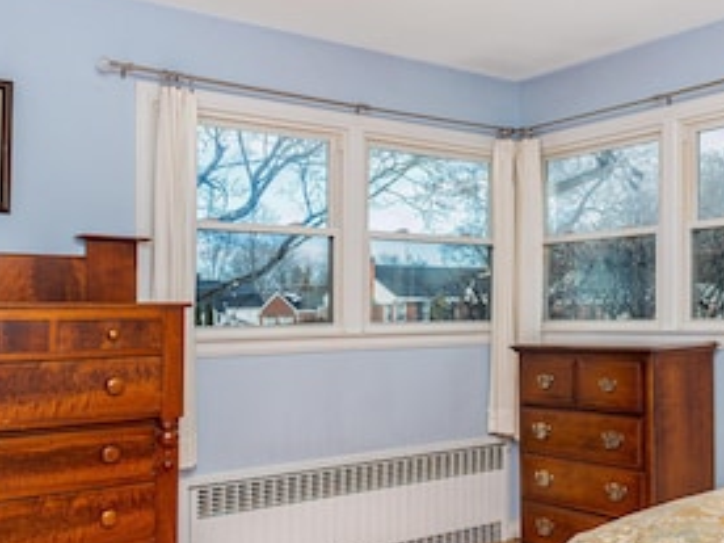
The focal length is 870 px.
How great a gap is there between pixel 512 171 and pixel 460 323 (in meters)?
0.84

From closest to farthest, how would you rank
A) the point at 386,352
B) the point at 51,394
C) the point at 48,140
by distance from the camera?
the point at 51,394 < the point at 48,140 < the point at 386,352

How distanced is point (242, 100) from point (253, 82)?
9 cm

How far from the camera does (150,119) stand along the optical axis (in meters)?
3.61

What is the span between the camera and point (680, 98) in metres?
3.72

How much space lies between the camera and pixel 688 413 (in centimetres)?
340

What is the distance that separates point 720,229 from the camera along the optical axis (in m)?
3.60

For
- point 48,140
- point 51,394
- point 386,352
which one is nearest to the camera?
point 51,394

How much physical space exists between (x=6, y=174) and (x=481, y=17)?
1.90 m

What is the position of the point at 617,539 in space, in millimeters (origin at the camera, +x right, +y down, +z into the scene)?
(477, 500, 1539)

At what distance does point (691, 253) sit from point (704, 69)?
80 centimetres

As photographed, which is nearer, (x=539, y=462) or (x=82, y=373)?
(x=82, y=373)

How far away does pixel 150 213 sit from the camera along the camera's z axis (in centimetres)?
357

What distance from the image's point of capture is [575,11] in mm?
3551

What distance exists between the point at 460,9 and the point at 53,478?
229 cm

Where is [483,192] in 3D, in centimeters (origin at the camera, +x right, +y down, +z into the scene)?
(65, -41, 452)

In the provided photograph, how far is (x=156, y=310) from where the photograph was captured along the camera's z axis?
3027mm

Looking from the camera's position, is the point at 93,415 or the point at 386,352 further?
the point at 386,352

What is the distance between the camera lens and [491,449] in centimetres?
433

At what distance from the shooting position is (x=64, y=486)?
113 inches

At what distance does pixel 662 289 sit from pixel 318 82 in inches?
71.2

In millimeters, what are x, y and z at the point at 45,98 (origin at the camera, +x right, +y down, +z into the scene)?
(-1113, -618, 3434)

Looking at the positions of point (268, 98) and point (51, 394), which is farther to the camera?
point (268, 98)
